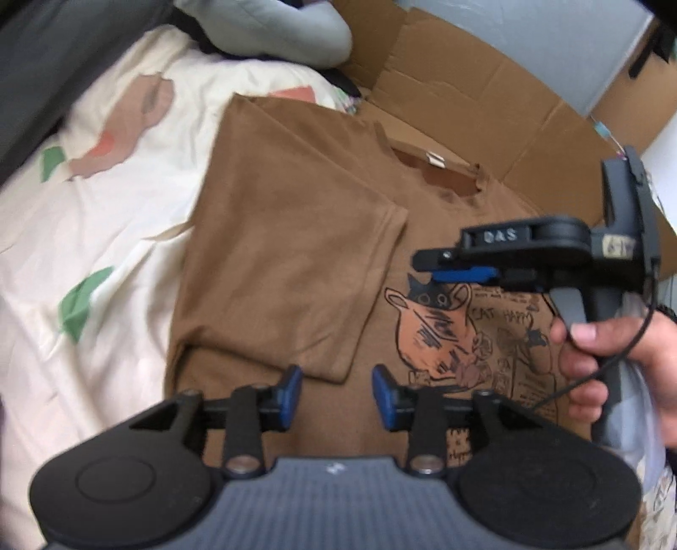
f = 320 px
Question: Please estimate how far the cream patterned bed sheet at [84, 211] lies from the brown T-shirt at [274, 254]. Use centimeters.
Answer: About 16.3 centimeters.

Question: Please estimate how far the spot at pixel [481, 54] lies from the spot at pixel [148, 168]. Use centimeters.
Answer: About 51.5 centimeters.

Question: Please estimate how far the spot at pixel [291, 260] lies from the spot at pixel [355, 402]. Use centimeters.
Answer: About 10.8 centimeters.

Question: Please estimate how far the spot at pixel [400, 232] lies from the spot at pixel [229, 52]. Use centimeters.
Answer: About 30.1 centimeters.

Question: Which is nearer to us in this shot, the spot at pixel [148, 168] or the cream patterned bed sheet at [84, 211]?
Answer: The cream patterned bed sheet at [84, 211].

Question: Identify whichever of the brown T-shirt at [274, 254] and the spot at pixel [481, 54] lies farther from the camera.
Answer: The spot at pixel [481, 54].

